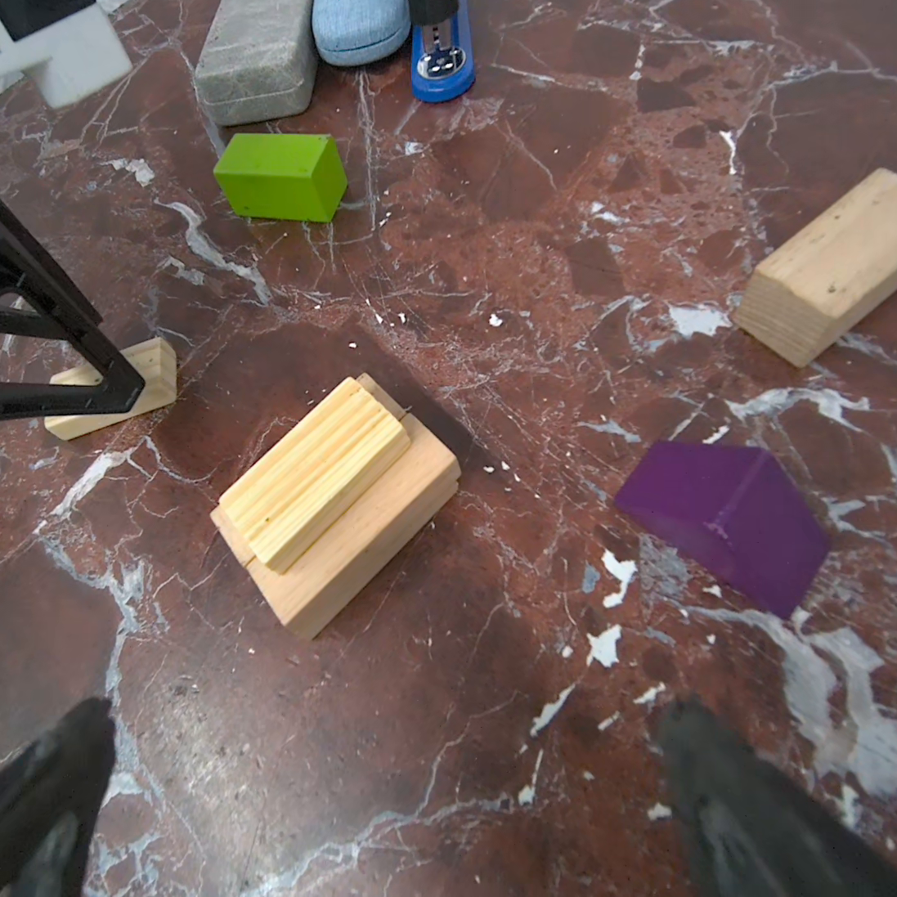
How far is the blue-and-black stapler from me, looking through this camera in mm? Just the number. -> 300
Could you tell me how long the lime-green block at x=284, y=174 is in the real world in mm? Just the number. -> 69
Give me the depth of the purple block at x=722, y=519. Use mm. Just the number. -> 156
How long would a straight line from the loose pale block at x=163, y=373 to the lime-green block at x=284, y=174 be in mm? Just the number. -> 111
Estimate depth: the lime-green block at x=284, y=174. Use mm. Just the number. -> 278
